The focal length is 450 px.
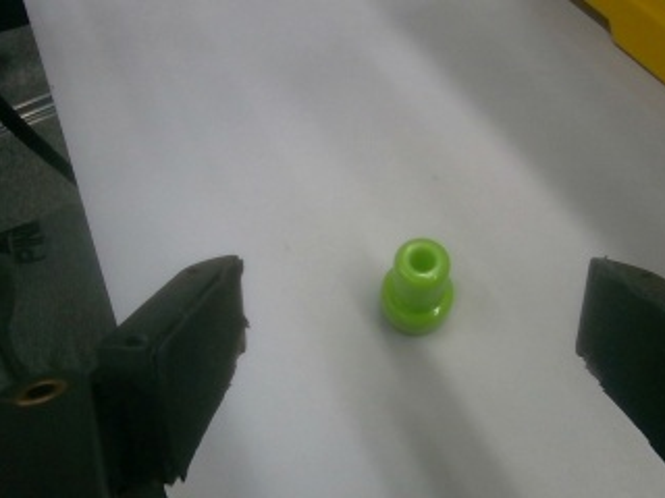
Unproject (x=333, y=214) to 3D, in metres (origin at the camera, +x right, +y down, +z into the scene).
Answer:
(0.001, -0.015, 0.194)

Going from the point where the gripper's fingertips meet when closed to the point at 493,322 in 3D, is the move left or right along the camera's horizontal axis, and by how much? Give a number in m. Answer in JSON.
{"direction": "right", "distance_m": 0.042}

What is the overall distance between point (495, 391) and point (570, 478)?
0.034m

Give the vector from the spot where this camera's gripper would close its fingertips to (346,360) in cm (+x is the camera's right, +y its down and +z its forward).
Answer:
(-1.3, 3.4, 5.3)

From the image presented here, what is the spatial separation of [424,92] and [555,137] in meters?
0.066

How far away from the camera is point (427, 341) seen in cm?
16.4

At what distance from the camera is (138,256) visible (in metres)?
0.195

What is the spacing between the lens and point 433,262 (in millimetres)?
139

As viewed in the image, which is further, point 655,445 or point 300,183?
point 300,183

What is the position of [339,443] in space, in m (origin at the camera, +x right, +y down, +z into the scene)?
(0.003, 0.065, 0.151)

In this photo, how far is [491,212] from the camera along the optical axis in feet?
0.610

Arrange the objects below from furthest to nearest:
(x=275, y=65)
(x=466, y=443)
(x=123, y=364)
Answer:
(x=275, y=65) → (x=466, y=443) → (x=123, y=364)

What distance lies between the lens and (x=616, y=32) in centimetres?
21.9

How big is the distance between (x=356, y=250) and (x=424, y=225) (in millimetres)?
31

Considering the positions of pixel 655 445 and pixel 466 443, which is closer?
pixel 655 445

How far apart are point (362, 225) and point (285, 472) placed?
0.097m

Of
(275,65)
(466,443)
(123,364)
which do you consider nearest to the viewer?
(123,364)

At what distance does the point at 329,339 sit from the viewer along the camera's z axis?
0.169 meters

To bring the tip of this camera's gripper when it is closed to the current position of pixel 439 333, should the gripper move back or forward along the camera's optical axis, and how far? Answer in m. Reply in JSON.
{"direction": "forward", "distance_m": 0.053}

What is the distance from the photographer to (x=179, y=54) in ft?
0.823

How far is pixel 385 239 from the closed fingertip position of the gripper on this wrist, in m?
0.075

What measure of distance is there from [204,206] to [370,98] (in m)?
0.096

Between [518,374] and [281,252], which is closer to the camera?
[518,374]

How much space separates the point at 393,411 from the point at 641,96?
191mm

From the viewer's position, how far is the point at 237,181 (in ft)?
0.680

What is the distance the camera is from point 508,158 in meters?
0.198

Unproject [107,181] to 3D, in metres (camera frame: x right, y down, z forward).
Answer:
(-0.102, -0.031, 0.214)
